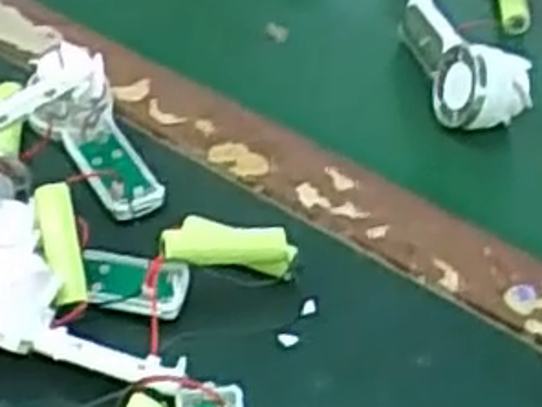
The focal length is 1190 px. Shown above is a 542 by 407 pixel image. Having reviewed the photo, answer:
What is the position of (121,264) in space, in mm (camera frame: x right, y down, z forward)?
(-63, 26, 500)

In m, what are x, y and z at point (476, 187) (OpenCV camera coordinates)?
(0.118, -0.009, 0.689)

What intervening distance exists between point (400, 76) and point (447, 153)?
0.06 m

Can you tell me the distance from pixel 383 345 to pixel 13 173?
17.2 cm

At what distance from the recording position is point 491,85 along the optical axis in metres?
0.57

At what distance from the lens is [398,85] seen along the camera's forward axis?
26.18 inches

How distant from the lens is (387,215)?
1.752 ft

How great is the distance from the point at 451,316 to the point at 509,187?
7.85 inches

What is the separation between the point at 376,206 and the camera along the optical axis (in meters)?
0.54

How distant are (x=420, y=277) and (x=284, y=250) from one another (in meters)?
0.06

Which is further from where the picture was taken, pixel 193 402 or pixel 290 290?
pixel 290 290

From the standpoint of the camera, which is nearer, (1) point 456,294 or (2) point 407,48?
(1) point 456,294

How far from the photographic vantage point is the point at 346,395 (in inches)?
18.44

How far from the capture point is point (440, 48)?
0.60 m

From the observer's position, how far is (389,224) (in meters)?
0.53

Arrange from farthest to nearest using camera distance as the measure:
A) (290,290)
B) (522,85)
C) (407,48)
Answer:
(407,48) → (522,85) → (290,290)

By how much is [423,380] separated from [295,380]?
5.2 cm

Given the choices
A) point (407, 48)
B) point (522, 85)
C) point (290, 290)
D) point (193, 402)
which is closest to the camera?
point (193, 402)

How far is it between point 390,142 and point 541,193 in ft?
0.29

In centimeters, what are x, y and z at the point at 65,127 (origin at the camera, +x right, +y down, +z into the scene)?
(-9.5, -3.5, 55.1)

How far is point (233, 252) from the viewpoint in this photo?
48.8 cm

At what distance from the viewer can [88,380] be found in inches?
17.54
